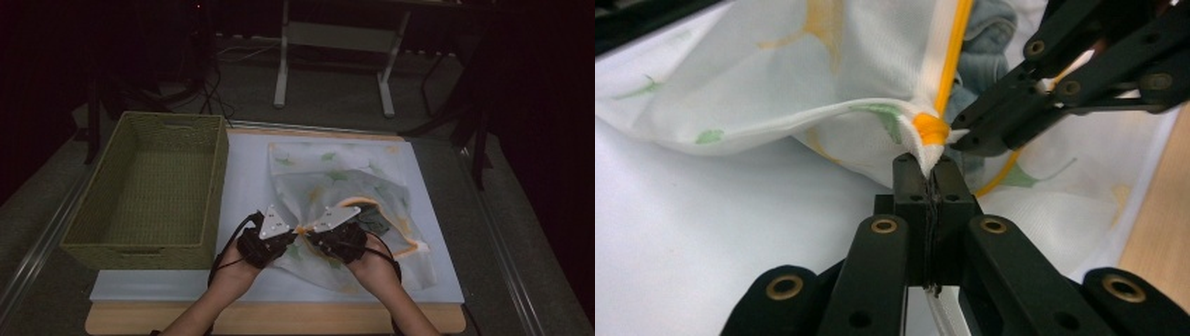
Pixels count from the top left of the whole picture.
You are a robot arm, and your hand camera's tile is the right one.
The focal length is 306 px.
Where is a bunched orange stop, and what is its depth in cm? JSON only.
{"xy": [930, 129], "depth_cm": 10.5}
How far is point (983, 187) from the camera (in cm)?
22.7
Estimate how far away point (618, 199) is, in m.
0.226
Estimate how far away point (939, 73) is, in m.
0.113
